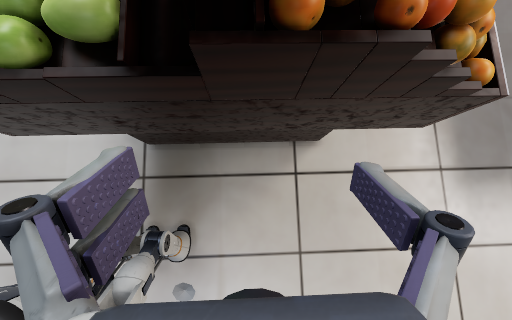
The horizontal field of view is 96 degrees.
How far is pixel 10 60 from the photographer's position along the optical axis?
375 millimetres

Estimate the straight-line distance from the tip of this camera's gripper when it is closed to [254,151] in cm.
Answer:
124.5

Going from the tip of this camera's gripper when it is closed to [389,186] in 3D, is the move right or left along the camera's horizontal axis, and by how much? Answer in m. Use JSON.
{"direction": "right", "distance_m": 0.066}

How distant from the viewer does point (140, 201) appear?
12.7cm

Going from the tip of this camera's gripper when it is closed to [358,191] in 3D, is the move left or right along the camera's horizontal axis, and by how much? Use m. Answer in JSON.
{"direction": "right", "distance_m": 0.061}

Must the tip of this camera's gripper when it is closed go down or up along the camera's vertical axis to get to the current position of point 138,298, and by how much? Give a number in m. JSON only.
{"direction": "down", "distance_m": 0.400}

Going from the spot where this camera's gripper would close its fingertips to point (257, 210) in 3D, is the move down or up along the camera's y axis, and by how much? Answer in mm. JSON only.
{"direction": "down", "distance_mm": 281}

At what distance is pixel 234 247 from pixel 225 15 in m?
1.19

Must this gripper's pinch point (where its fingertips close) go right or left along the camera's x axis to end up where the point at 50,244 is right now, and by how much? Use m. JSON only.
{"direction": "left", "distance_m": 0.049}

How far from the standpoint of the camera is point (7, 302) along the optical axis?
1.248 ft

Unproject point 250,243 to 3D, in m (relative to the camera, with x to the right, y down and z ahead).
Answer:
(-0.031, 0.474, 1.300)

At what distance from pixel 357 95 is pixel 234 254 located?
1.09 m

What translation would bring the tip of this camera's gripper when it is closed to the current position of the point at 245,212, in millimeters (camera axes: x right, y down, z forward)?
(-56, 292, 1191)

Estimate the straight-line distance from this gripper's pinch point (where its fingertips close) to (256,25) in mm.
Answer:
256

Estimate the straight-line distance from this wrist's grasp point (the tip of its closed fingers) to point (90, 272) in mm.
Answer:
82

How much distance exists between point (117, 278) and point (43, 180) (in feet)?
3.40

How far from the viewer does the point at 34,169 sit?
51.96 inches

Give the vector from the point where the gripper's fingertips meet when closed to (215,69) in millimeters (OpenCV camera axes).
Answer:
(-61, -158, 240)

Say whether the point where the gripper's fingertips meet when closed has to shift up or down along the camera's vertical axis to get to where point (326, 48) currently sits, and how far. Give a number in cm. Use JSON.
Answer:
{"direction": "up", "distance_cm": 16.9}

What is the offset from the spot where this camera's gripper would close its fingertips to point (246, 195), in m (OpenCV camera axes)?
(-0.051, 0.196, 1.205)
